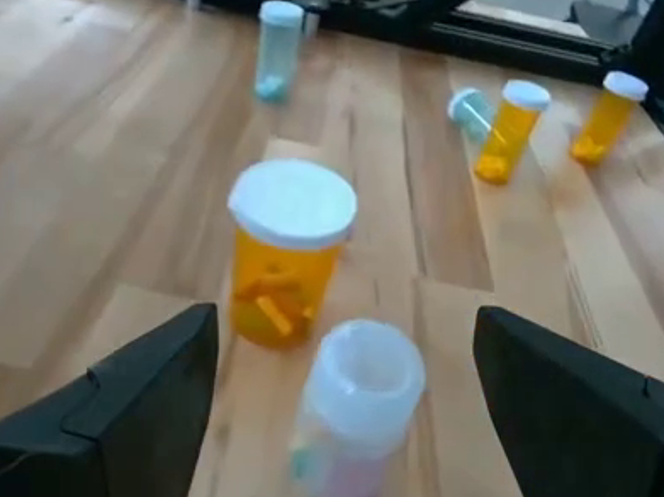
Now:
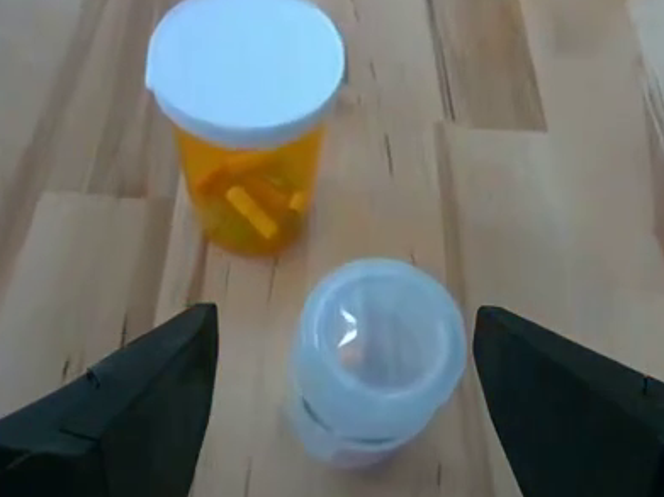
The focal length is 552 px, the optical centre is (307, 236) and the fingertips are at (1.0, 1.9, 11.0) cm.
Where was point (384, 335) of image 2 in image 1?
[372, 361]
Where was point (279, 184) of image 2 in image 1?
[296, 298]
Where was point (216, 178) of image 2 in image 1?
[251, 289]
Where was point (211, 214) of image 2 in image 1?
[243, 314]
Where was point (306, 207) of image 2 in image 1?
[314, 318]
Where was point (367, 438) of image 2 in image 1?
[361, 439]
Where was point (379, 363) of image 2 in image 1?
[370, 376]
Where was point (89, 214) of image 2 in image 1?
[150, 305]
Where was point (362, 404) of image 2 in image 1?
[358, 403]
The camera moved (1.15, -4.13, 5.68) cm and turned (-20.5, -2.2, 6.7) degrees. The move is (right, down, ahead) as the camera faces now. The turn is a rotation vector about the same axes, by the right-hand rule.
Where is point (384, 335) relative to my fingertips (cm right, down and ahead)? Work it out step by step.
Match in image 1: (372, 361)
Lens distortion: small
With the camera's turn undone = (372, 361) rotated by (20.5, 2.2, -6.7) degrees = (395, 152)
Parallax in y = 152 - 335 = -183 px
Pixels from centre = 152 - 236 = -84 px
Depth = (focal length · move down - pixels from centre · move ahead) / parallax = (552 · (-4.13) - (-84) · 5.68) / (-183) = (-2279.76 - (-477.12)) / (-183) = -1802.64 / (-183) = 9.9 cm
Right of the camera = (x - centre x) · depth / focal length = (384 - 307) · 9.9 / 552 = 1.4 cm
Down from the camera = (y - centre y) · depth / focal length = (335 - 236) · 9.9 / 552 = 1.8 cm
Offset = (right, down, depth) - fingertips = (1.4, 1.8, 9.9) - (1.0, 1.9, 11.0) = (0.4, -0.1, -1.1) cm
Would the fingertips close on that exact spot? yes
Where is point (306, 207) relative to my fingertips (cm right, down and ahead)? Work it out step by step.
Match in image 1: (314, 318)
Lens distortion: small
With the camera's turn undone = (314, 318) rotated by (20.5, 2.2, -6.7) degrees = (333, 116)
Parallax in y = 116 - 207 = -91 px
Pixels from centre = 116 - 236 = -120 px
Depth = (focal length · move down - pixels from centre · move ahead) / parallax = (552 · (-4.13) - (-120) · 5.68) / (-91) = (-2279.76 - (-681.6)) / (-91) = -1598.16 / (-91) = 17.6 cm
Right of the camera = (x - centre x) · depth / focal length = (306 - 307) · 17.6 / 552 = 0.0 cm
Down from the camera = (y - centre y) · depth / focal length = (207 - 236) · 17.6 / 552 = -0.9 cm
Offset = (right, down, depth) - fingertips = (0.0, -0.9, 17.6) - (1.0, 1.9, 11.0) = (-1.0, -2.8, 6.6) cm
Would the fingertips close on that exact spot? no
